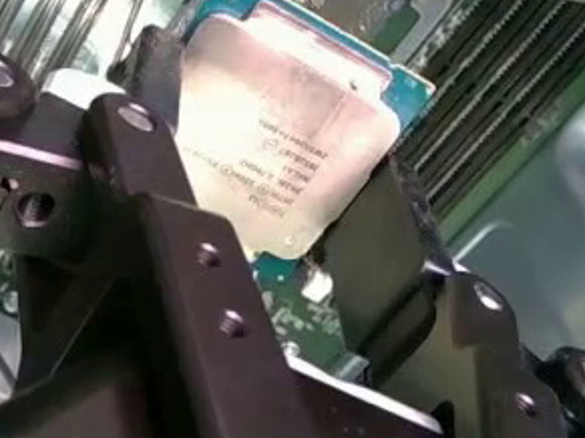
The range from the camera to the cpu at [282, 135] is one hundred fifty-one millimetres.
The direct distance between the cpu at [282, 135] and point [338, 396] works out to sixty-eight millimetres.
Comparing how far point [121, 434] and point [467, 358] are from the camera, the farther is point [467, 358].
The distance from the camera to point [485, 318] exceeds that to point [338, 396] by twenty-eight millimetres.
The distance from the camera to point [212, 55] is one hundred forty-five millimetres.
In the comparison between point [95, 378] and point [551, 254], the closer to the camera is point [95, 378].
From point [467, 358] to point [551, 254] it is one hundred thirty-five millimetres.
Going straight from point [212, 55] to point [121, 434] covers eighty-eight millimetres.
